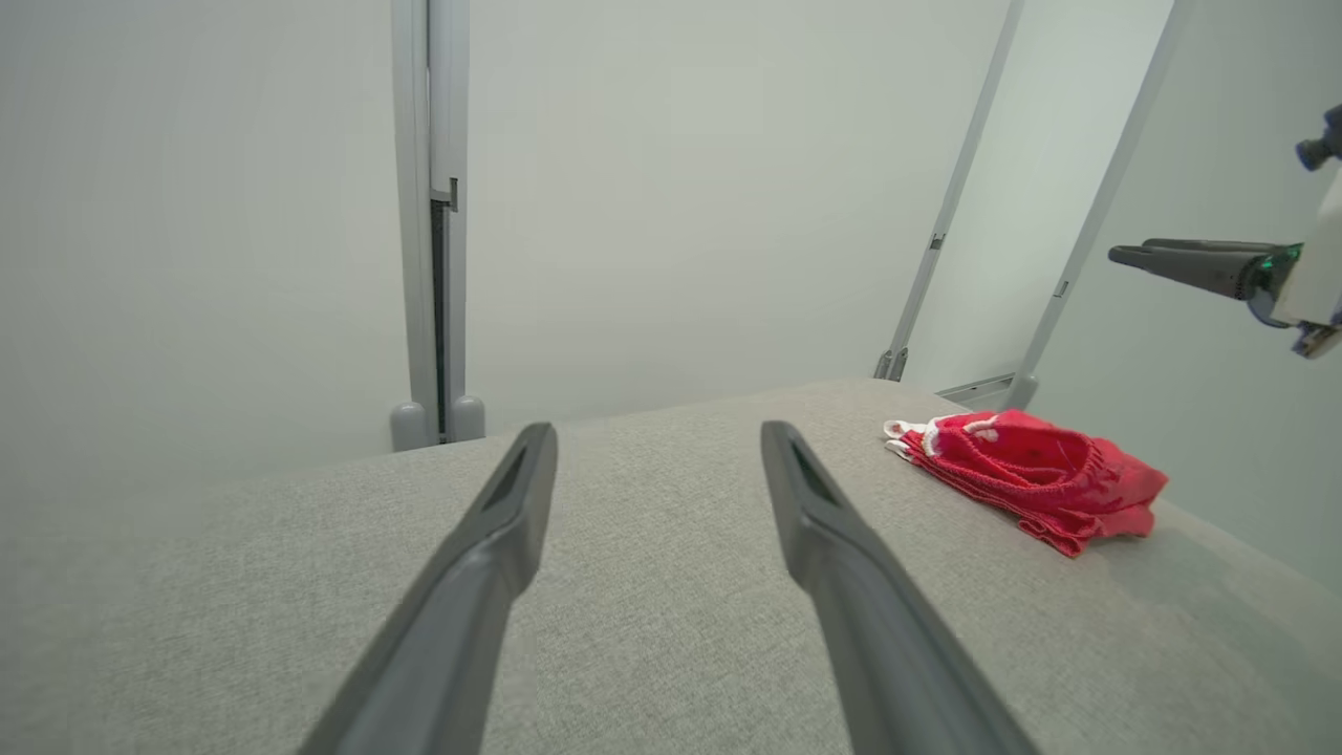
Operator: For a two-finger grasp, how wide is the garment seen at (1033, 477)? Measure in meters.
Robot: 0.070 meters
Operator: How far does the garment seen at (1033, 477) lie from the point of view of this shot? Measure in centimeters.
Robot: 35.5 centimeters
